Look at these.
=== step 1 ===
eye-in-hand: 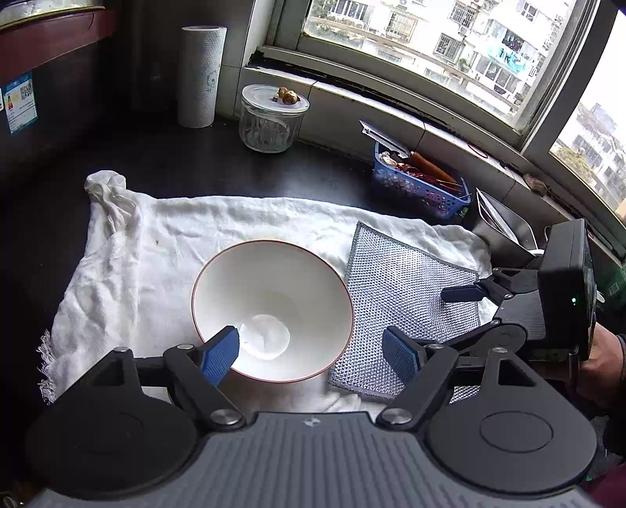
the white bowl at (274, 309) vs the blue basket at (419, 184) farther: blue basket
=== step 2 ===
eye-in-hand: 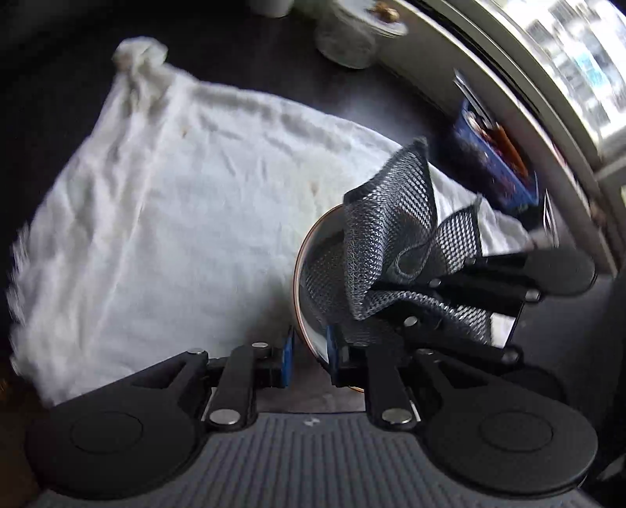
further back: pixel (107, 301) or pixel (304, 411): pixel (304, 411)
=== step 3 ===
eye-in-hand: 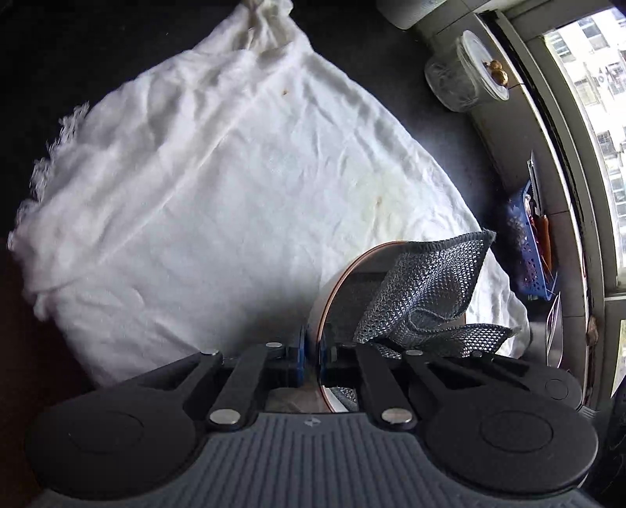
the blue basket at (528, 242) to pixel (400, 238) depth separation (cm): 6.0
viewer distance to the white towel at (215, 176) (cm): 17.6
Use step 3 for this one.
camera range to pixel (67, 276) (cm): 12.3
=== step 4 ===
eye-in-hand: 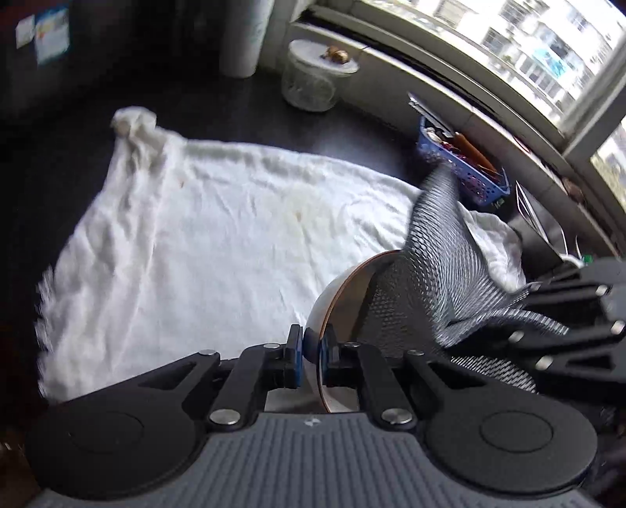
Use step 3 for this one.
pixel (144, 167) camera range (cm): 14.8
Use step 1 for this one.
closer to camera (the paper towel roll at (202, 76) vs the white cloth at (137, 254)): white cloth
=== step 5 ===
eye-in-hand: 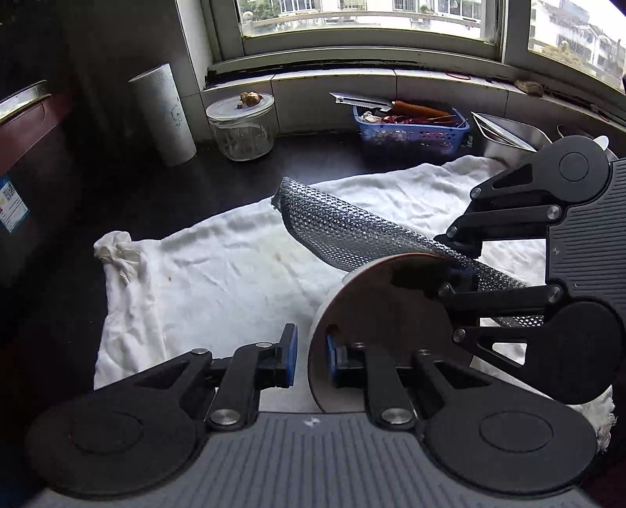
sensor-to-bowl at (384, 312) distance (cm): 16.5
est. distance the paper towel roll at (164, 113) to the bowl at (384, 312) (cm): 44.9
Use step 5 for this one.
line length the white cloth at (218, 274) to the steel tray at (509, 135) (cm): 44.0
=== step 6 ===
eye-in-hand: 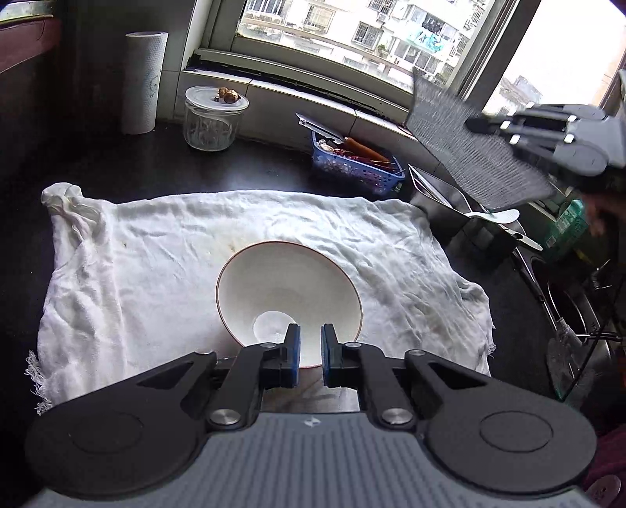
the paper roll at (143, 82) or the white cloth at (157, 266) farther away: paper roll
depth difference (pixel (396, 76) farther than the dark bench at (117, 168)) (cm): 19.0
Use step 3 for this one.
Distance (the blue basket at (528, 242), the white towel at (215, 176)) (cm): 37.6
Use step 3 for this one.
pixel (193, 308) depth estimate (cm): 16.3
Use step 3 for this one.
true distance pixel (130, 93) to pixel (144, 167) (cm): 5.7
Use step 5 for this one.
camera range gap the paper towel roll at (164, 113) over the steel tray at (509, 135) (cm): 5.6
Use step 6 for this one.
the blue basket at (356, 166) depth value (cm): 45.0
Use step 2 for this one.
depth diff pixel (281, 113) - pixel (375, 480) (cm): 20.7
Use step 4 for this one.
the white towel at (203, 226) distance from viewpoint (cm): 24.6
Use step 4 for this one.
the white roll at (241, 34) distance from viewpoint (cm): 34.0
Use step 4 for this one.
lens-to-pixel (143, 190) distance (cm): 23.4
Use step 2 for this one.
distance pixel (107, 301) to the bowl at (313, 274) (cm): 13.5
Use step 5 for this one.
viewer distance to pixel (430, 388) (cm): 7.1
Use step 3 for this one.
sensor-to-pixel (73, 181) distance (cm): 12.5
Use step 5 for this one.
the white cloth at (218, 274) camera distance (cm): 28.7
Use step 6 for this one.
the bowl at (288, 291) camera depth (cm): 26.2
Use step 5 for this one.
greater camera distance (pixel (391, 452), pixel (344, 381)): pixel (344, 381)
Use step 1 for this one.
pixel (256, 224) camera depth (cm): 33.0
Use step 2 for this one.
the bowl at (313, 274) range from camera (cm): 15.7
